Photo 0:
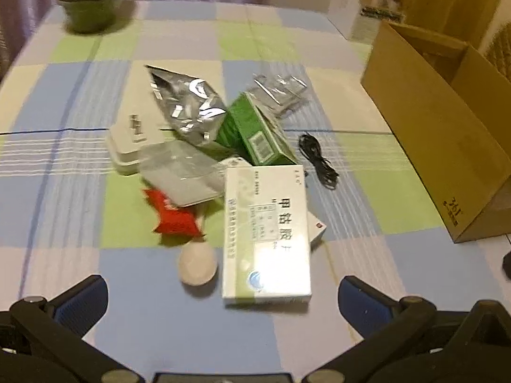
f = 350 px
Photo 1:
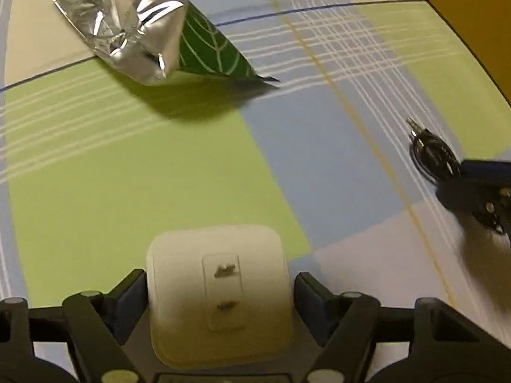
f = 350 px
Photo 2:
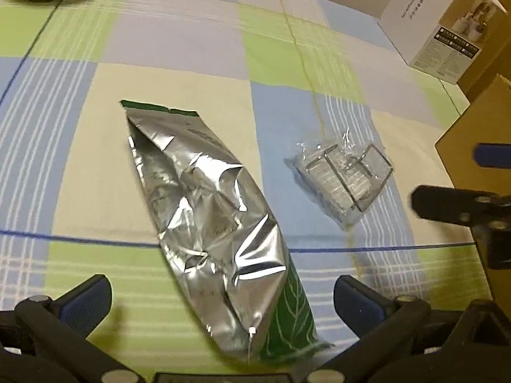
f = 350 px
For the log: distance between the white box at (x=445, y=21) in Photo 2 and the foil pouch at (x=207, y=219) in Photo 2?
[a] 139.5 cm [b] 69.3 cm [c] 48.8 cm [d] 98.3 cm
c
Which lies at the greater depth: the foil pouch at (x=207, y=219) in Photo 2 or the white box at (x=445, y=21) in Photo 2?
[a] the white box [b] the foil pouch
a
